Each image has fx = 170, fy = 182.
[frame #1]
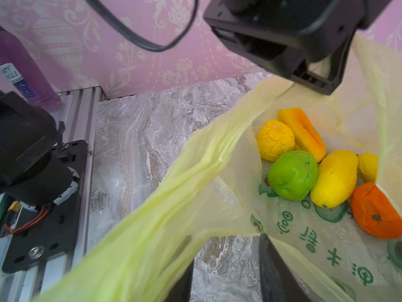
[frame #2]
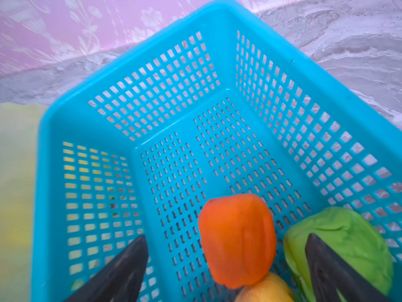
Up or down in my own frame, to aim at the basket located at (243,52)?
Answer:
up
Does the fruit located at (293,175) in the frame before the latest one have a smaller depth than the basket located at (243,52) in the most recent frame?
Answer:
No
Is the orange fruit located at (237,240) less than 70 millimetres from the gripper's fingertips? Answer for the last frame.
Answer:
Yes
